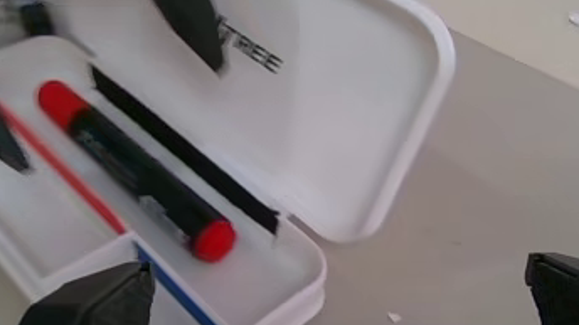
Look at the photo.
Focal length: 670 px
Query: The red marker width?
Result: 17mm
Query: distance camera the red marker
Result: 243mm
